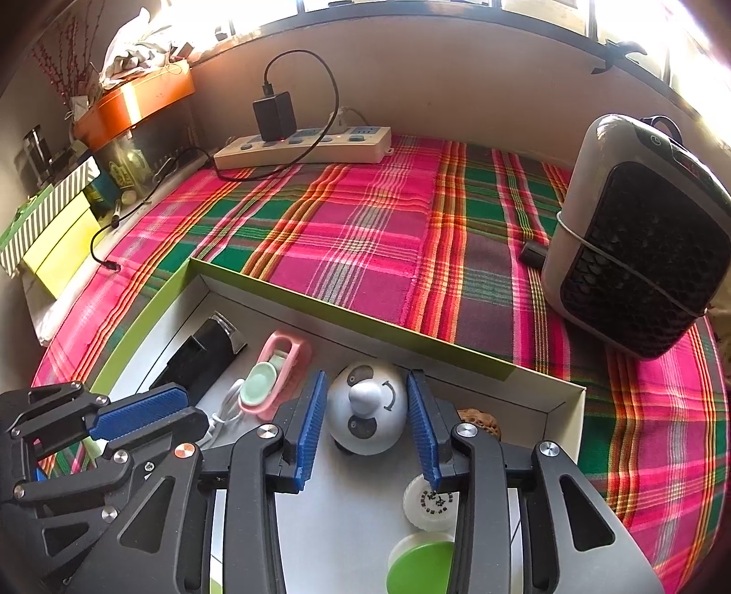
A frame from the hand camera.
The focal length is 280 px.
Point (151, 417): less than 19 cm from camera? yes
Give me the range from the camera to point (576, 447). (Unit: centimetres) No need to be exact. 8
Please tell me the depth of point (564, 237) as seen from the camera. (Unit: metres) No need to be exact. 0.12
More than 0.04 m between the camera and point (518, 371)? yes
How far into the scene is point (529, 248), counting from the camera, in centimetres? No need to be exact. 18
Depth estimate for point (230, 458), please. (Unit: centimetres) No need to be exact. 6
